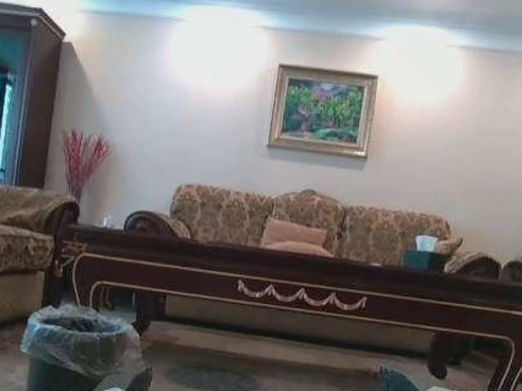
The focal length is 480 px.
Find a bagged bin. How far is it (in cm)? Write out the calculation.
Location: (82, 351)
Edge pixels: (27, 377), (137, 336)
Size in pixels = sqrt((137 - 27)^2 + (377 - 336)^2) = 117 px
Real size ≈ 27.8 cm
Depth = focal length * real size / size in pixels = 480 * 27.8 / 117 = 114.1 cm
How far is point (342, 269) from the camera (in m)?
1.660
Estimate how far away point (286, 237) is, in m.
3.413
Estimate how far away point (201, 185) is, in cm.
363.9
